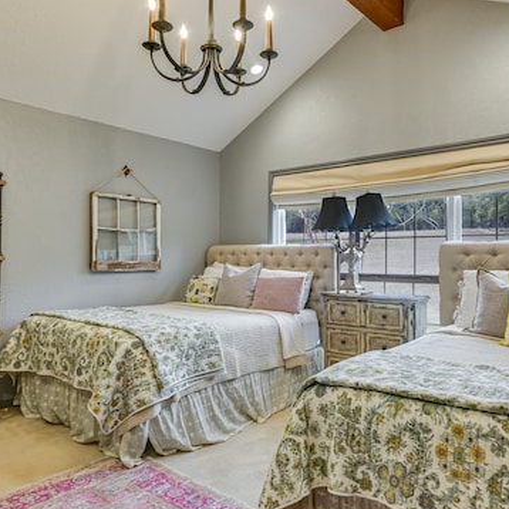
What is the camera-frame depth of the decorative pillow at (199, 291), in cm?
422.3
